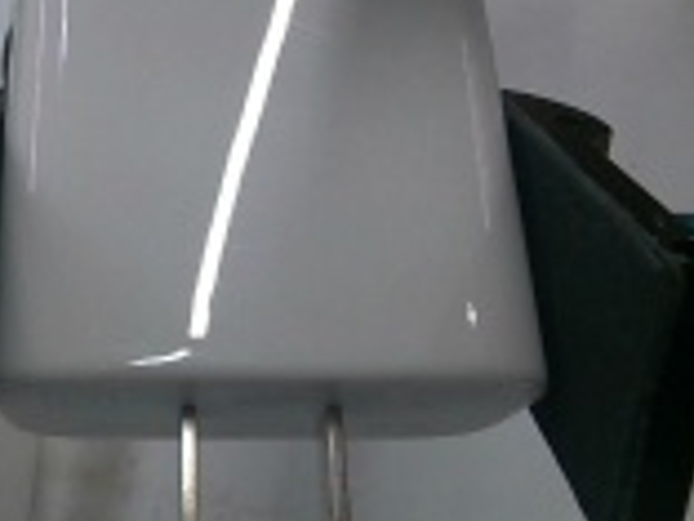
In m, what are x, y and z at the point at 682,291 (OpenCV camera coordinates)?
(0.022, 0.002, 0.071)

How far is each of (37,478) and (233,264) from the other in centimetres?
16.0

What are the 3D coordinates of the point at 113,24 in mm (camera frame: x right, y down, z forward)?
(-21, -21, 84)

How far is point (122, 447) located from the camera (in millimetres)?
221

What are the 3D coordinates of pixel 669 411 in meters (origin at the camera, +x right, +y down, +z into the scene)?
(0.022, 0.010, 0.074)

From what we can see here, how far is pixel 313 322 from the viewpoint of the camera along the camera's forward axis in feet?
0.256

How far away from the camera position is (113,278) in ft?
0.250

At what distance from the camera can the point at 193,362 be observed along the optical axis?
76 millimetres

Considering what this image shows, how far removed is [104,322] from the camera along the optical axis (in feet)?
0.247

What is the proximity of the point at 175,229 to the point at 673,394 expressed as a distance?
0.038 m

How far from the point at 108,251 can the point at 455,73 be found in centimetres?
3.4

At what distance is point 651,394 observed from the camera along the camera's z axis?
0.240 ft

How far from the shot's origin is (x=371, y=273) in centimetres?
8.0

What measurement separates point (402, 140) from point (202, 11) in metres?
0.021

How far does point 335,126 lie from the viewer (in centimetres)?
8.4

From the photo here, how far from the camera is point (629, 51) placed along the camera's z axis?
286 mm
